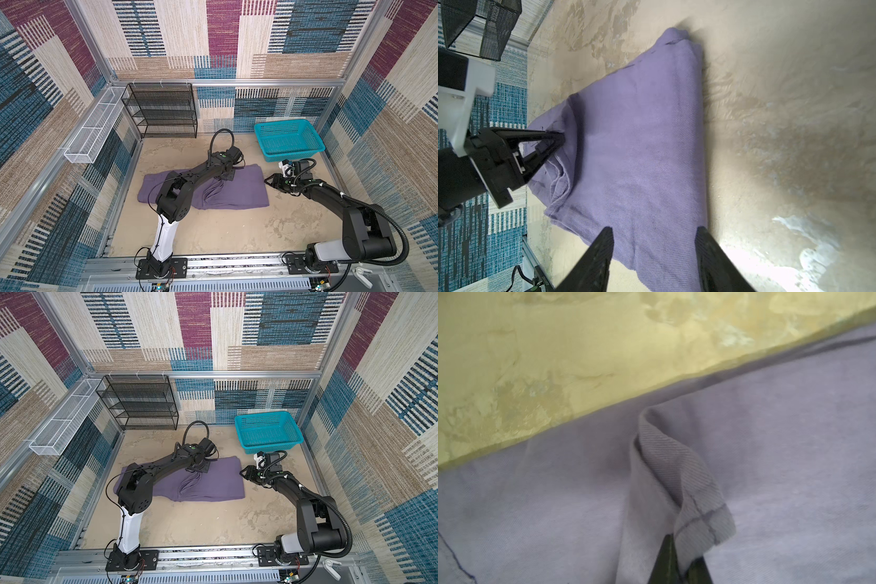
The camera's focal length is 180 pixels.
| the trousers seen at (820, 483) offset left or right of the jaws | 0.09 metres to the right |
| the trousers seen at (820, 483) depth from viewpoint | 0.11 metres |
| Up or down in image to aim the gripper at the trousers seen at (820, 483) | up |
